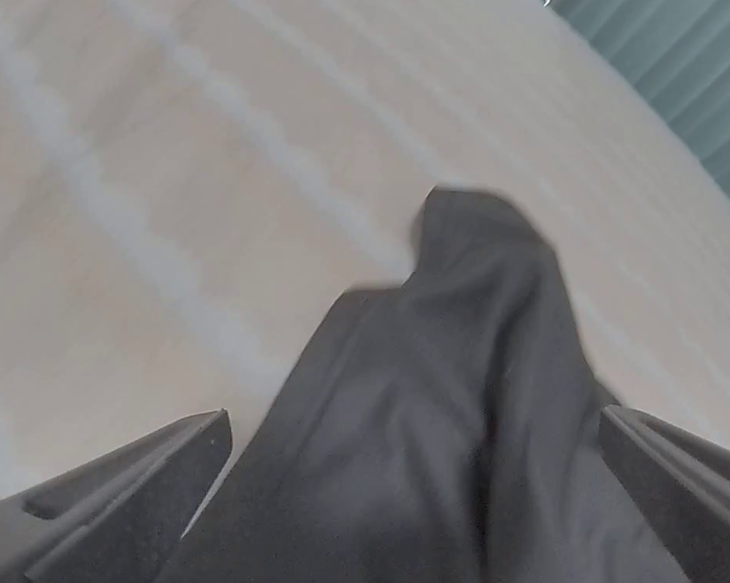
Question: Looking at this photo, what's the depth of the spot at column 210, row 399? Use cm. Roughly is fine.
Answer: It's 12 centimeters away.

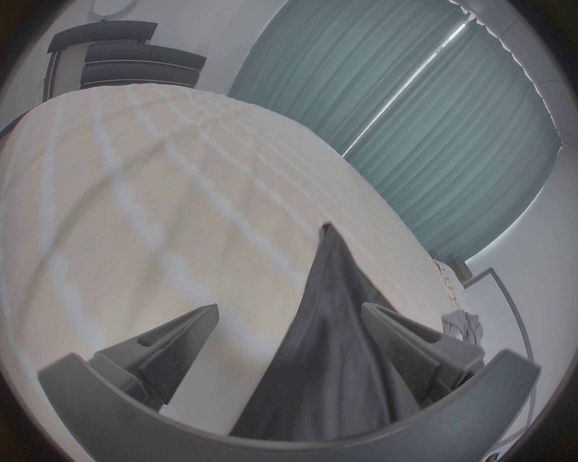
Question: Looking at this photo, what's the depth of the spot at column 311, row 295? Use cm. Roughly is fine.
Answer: It's 14 centimeters away.

